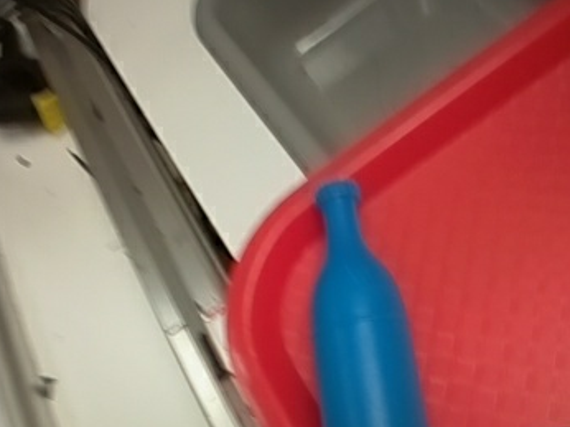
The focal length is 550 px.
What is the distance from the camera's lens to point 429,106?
0.226m

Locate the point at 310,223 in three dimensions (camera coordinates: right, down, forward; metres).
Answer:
(0.010, 0.004, 0.220)

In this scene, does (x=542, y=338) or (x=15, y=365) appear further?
(x=15, y=365)

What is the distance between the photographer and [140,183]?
270 mm

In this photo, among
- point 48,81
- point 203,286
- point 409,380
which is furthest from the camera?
point 48,81

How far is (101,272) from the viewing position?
28.1 cm

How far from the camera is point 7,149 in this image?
34.7 centimetres

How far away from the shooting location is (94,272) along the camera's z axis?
0.282 metres

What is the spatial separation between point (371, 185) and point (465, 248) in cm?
4.6

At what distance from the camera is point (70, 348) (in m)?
0.267

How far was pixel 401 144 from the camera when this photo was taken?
0.742 ft

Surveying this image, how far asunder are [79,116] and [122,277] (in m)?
0.094

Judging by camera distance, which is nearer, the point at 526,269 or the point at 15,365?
the point at 526,269

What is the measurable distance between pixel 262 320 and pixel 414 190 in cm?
8.3

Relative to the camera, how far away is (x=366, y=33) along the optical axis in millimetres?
304

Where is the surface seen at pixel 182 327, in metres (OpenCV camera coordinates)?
(-0.045, 0.048, 0.231)

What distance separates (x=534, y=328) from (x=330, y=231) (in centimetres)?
8.3

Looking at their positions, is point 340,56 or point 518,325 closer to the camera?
point 518,325

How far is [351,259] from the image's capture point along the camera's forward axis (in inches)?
7.74

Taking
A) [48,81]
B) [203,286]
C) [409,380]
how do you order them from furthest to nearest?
1. [48,81]
2. [203,286]
3. [409,380]

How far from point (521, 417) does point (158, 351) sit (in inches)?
6.22

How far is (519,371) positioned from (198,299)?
132mm

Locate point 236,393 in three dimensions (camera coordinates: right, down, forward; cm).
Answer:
(-2.0, 7.1, 21.1)
